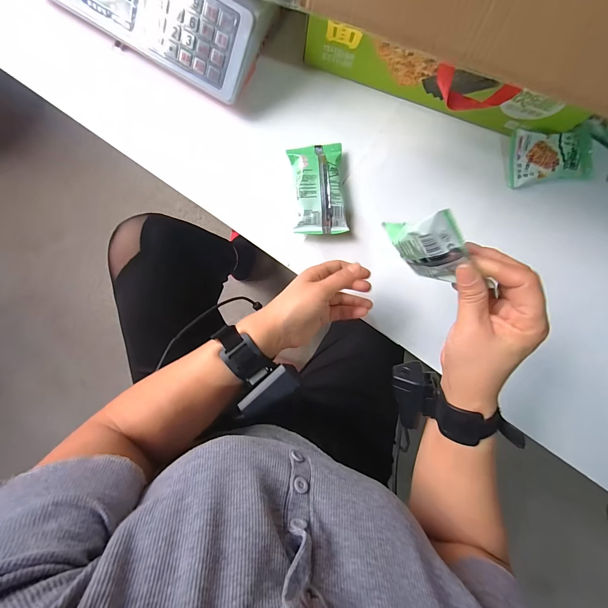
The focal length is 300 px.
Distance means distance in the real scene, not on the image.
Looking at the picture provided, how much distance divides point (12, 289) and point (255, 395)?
0.915 meters

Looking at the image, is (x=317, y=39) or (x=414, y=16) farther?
(x=317, y=39)

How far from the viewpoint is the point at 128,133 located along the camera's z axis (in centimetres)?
44.5

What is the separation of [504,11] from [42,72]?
0.576 meters

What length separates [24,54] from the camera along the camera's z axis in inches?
16.77

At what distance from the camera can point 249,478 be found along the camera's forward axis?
0.683 feet

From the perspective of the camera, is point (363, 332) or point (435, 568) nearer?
point (435, 568)

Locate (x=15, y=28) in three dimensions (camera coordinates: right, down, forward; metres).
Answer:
(-0.407, -0.388, 0.426)

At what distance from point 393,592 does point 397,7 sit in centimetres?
46.7

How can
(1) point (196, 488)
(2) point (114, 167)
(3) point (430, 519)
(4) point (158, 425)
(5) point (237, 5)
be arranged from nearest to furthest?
(1) point (196, 488) → (4) point (158, 425) → (3) point (430, 519) → (5) point (237, 5) → (2) point (114, 167)

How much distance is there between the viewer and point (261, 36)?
41.0 cm

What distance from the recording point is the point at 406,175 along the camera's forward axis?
1.550 feet

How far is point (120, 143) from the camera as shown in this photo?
445 mm

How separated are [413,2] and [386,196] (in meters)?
0.221

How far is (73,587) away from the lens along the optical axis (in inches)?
5.23

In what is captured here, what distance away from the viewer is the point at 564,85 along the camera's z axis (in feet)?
0.976

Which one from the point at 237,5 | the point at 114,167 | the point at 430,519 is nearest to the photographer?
the point at 430,519

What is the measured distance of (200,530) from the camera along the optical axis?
170 mm

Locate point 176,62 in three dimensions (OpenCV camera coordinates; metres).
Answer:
(-0.178, -0.336, 0.420)

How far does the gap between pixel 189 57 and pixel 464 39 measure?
342mm

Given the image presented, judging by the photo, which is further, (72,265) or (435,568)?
(72,265)

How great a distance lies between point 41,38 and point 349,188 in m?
0.486

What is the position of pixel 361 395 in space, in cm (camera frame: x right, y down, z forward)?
(9.5, 15.1, 49.7)
